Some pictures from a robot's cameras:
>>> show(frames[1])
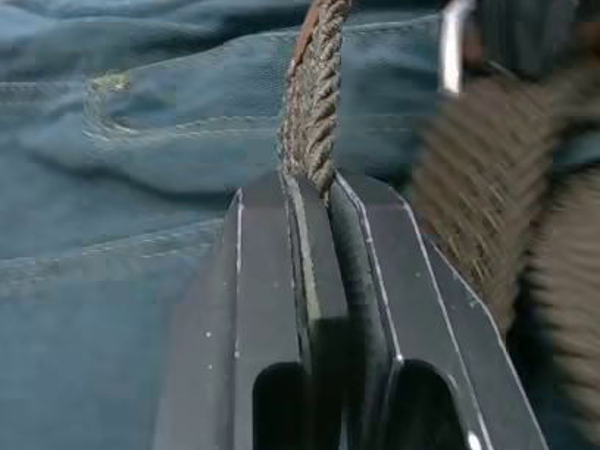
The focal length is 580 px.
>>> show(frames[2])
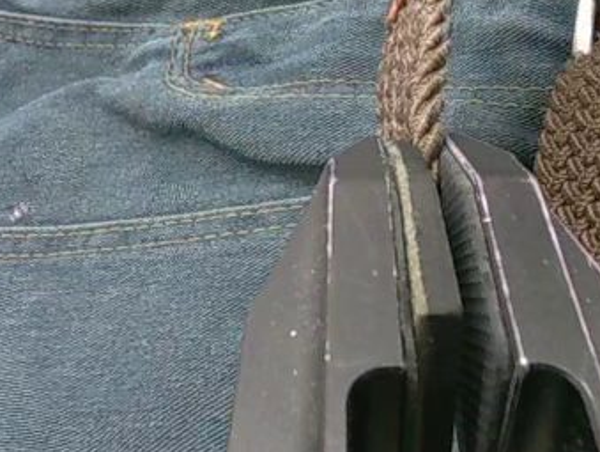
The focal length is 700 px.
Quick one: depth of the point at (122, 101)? It's 23.3cm away.
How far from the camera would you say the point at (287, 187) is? About 19.1cm.
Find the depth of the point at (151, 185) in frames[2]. I'd say 21.2cm.
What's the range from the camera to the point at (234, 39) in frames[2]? 22.7cm from the camera.
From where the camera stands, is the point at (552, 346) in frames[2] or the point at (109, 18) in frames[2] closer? The point at (552, 346) in frames[2] is closer to the camera.
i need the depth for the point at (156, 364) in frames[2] 18.0cm, roughly.
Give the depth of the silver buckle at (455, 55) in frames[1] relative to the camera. 14.2cm, roughly.
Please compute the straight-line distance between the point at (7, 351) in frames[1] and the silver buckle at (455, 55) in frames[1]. It comes to 15.3cm.
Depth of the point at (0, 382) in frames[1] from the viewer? It's 16.8cm away.
